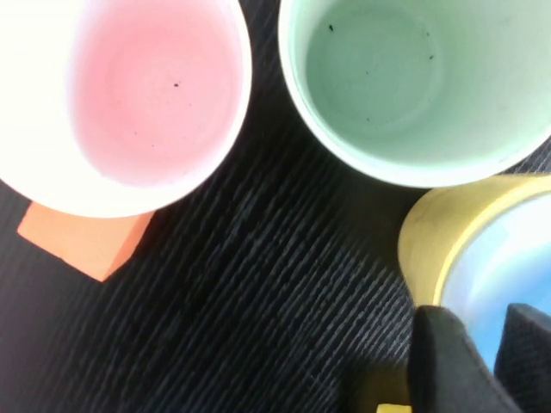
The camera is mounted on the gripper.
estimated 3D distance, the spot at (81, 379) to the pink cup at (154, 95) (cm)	14.2
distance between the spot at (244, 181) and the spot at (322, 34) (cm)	7.4
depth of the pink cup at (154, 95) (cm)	22.2
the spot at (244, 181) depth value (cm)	24.5
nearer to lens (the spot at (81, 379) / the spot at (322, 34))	spot at (322, 34)
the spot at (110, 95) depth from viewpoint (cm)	20.9
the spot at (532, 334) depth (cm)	10.3
